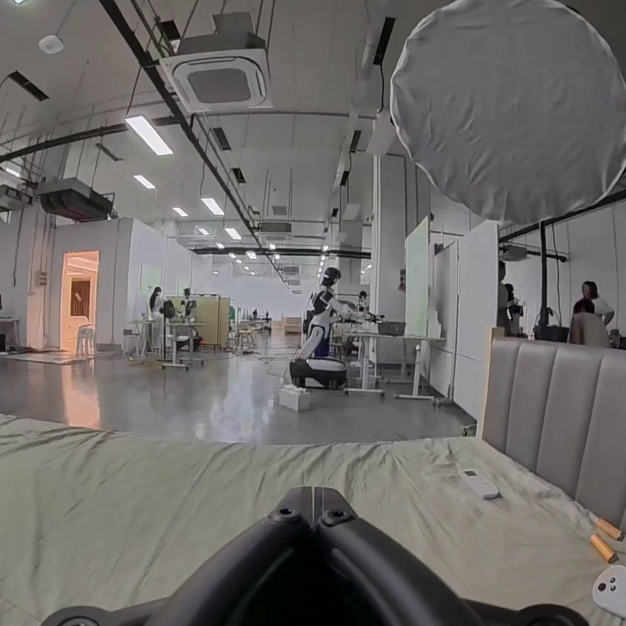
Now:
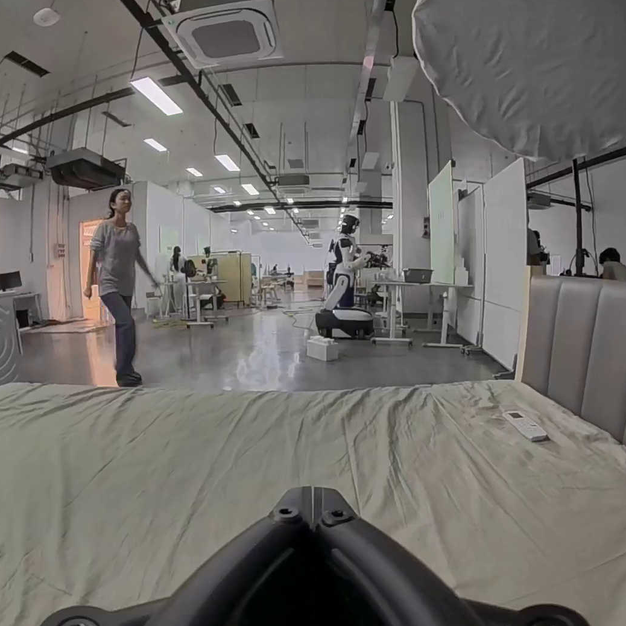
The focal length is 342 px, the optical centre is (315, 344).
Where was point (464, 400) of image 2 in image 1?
[422, 457]
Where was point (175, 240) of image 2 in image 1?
[156, 279]
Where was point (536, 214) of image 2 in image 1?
[512, 266]
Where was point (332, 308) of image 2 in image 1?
[306, 357]
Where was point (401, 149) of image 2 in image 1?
[382, 201]
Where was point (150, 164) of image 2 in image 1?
[137, 201]
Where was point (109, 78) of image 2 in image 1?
[105, 111]
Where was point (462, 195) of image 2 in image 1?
[438, 249]
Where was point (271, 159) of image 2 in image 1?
[255, 204]
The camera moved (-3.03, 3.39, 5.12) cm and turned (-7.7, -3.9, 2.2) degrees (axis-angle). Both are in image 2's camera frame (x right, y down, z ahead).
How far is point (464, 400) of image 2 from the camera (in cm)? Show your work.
Match in image 1: (422, 457)
Lens distortion: too large to triangulate
Depth ≈ 89.9 cm
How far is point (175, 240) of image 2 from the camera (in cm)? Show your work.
Match in image 1: (156, 279)
Lens distortion: too large to triangulate
Depth ≈ 715.8 cm
